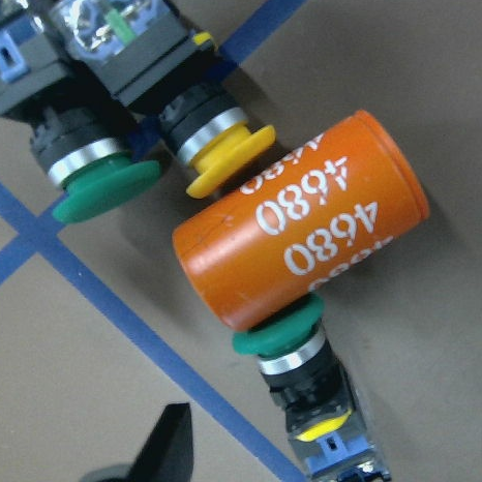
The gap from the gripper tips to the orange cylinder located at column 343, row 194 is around 7 centimetres.
